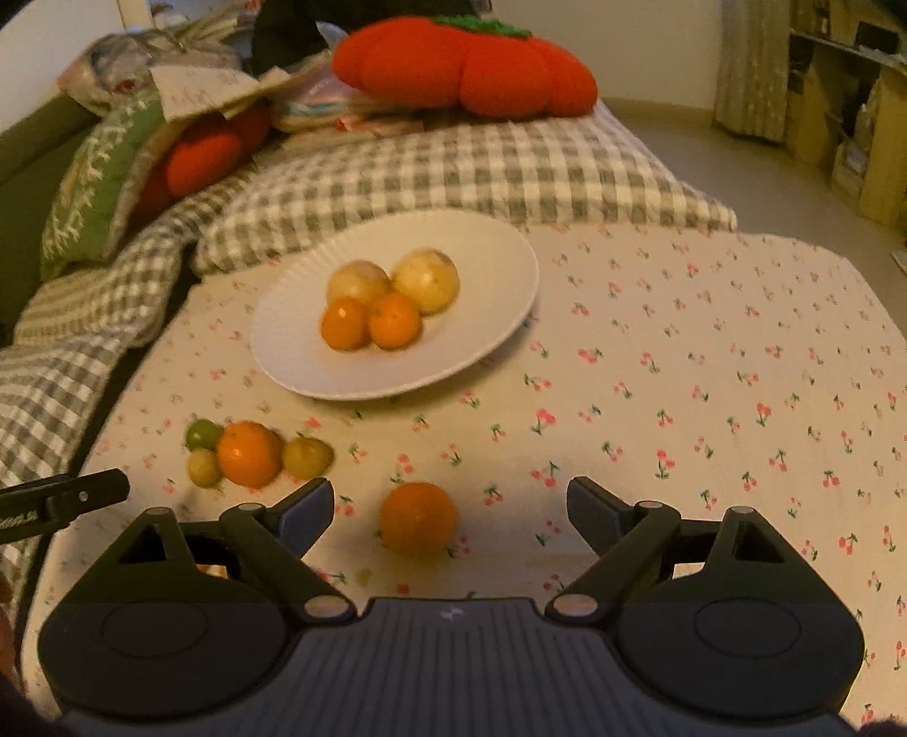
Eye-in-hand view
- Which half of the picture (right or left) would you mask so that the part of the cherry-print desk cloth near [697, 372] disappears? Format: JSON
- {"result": "right"}
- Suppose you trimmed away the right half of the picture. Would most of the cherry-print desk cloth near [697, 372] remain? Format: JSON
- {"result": "no"}
